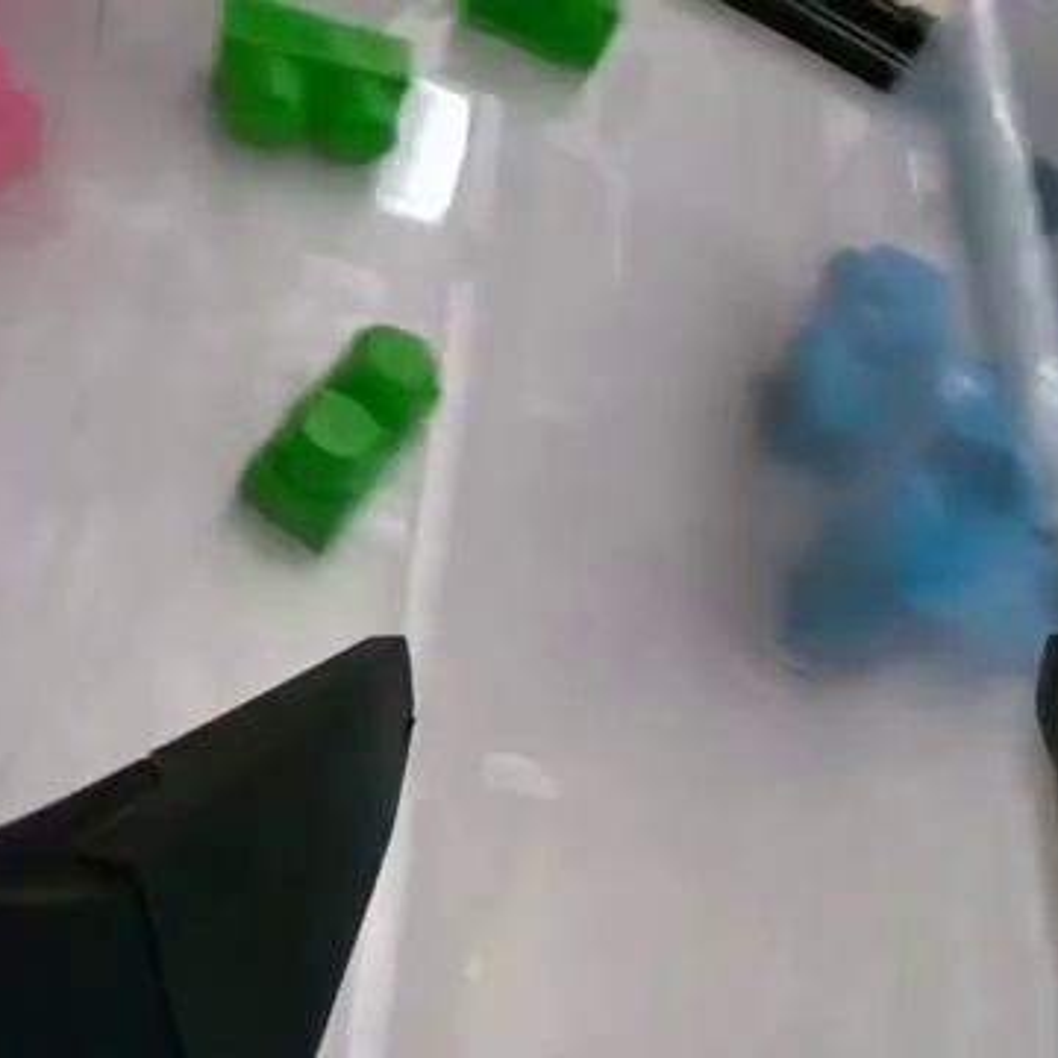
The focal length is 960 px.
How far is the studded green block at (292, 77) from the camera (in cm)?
30.7
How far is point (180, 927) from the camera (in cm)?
6.2
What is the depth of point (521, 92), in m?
0.41
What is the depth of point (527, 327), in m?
0.36
